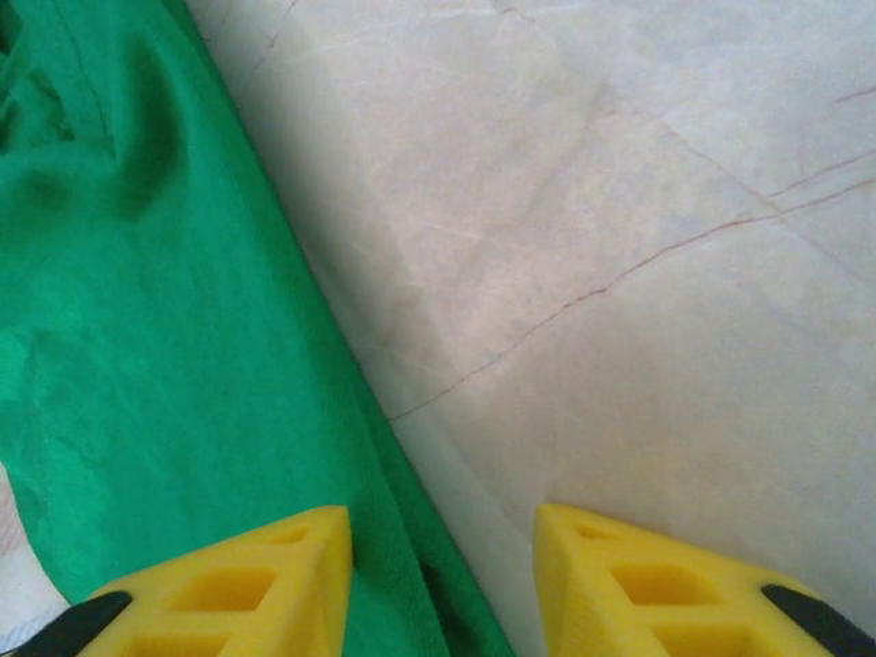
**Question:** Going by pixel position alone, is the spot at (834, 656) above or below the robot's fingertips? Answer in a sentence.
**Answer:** In the photo, the spot at (834, 656) is below the robot's fingertips.

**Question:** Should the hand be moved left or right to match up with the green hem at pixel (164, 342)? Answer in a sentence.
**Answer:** From the hand's current position, the green hem at pixel (164, 342) is to the left.

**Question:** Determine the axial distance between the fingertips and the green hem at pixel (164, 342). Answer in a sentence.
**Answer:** The axial distance from the jaws to the green hem at pixel (164, 342) is 5.9cm.

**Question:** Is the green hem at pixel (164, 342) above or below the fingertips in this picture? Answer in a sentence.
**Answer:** The green hem at pixel (164, 342) appears above the fingertips in the picture.

